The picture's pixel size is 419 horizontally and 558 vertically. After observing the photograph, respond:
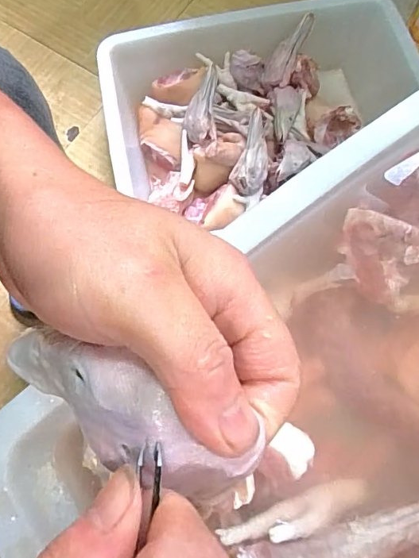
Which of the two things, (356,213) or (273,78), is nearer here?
(356,213)

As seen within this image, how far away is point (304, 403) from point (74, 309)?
282mm

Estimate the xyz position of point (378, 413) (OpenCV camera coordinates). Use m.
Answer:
(0.126, 0.098, 0.368)

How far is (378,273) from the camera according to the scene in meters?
0.361

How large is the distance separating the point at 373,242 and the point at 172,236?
0.858ft

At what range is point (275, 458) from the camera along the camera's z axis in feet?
1.051

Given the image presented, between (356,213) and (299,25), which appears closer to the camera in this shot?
(356,213)

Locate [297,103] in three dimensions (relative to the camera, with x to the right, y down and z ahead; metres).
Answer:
(0.143, -0.291, 0.716)

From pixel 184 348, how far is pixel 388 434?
0.290 m

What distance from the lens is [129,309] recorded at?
0.407 ft

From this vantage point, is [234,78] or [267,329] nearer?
[267,329]

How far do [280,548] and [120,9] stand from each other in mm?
899

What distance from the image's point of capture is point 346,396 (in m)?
0.373

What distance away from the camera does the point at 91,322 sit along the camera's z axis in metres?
0.128

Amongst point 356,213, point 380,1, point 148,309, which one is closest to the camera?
point 148,309

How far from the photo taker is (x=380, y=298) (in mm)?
365

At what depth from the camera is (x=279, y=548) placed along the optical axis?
319 millimetres

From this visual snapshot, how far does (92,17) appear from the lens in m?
0.827

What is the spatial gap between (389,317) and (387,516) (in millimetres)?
132

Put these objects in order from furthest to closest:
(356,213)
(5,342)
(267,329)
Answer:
(5,342) → (356,213) → (267,329)

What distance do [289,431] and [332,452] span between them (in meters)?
0.066

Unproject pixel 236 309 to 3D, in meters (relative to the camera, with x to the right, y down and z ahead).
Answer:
(0.008, 0.009, 0.148)

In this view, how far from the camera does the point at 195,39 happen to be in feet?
2.244
